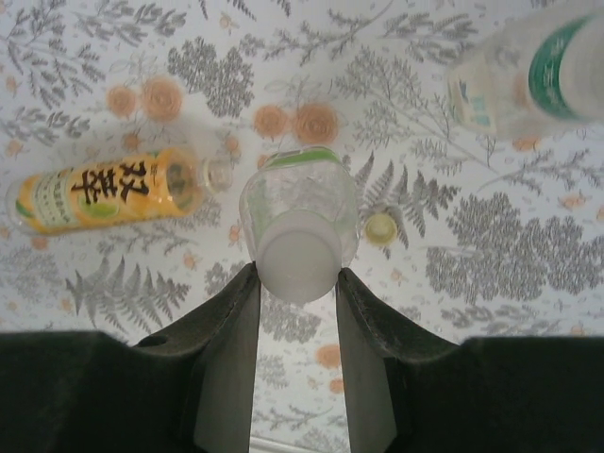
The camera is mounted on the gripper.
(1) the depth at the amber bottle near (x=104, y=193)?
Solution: 12.4 inches
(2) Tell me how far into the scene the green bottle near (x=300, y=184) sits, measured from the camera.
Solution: 6.6 inches
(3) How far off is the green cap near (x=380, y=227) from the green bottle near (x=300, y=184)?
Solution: 7.6 inches
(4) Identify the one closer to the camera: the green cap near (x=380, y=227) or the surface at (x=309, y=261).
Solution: the surface at (x=309, y=261)
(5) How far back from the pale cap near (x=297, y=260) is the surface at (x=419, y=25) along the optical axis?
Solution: 6.1 inches
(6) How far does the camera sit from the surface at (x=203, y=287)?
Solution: 15.7 inches
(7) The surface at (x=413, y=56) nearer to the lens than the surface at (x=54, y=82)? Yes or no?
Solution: yes
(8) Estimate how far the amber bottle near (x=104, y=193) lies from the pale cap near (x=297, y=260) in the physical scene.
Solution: 9.8 inches
